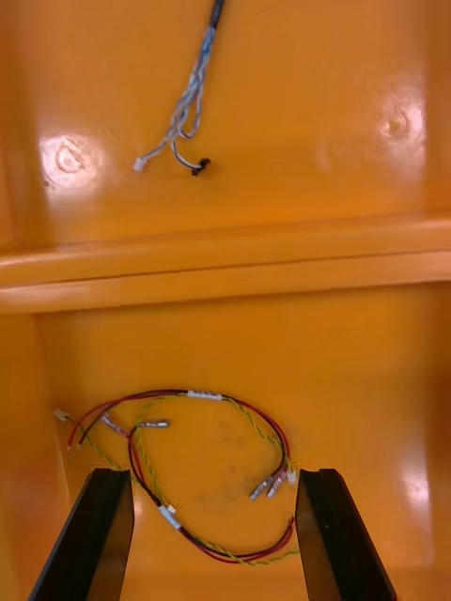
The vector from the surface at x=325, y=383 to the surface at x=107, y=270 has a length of 6 inches.
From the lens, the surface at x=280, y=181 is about 9 inches away.
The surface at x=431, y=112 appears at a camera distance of 9 inches.
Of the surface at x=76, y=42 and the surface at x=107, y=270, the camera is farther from the surface at x=76, y=42.
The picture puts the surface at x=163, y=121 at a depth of 9 inches.
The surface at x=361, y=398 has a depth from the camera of 10 inches.
